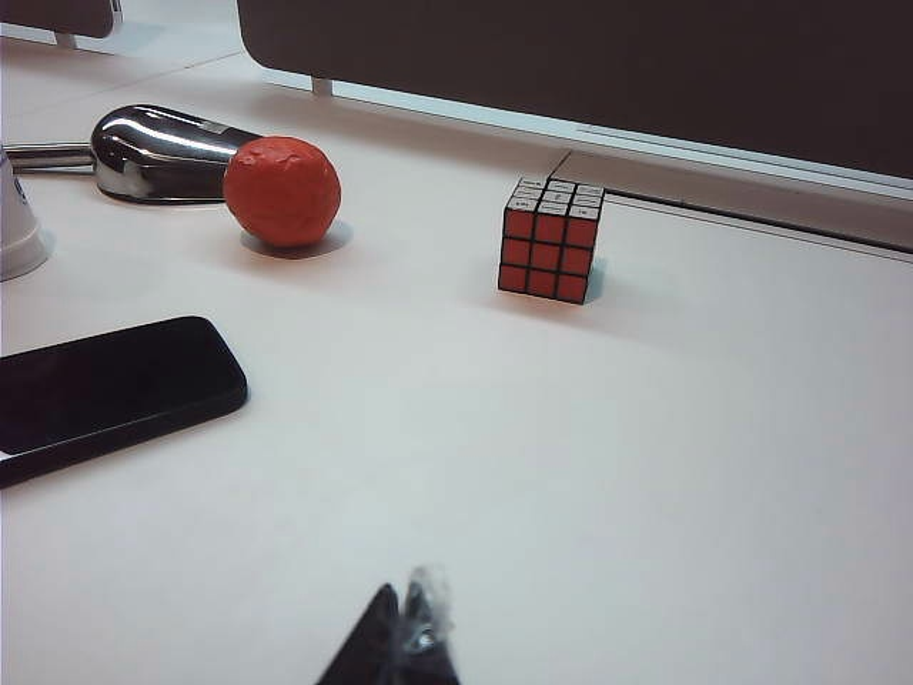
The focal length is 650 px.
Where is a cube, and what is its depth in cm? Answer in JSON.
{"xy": [552, 214], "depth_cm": 38.9}
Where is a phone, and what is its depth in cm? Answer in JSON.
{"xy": [87, 398], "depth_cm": 29.7}
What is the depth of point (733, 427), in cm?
32.7
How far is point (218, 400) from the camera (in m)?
0.307
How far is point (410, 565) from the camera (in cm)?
24.8
